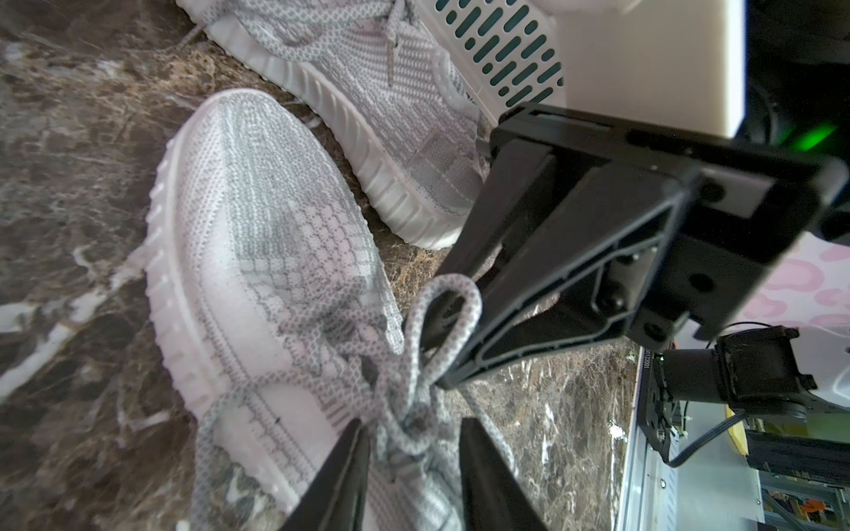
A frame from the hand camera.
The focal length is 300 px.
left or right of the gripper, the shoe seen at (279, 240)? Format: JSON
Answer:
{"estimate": "left"}
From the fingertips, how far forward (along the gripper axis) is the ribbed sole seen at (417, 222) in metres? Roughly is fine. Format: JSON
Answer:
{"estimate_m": 0.10}
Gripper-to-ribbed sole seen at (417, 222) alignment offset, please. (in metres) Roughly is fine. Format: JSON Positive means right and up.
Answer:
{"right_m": 0.00, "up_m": 0.03}
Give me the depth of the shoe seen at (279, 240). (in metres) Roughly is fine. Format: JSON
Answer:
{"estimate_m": 0.13}
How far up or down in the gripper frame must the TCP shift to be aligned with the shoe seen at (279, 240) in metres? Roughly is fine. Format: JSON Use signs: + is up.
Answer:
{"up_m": 0.04}
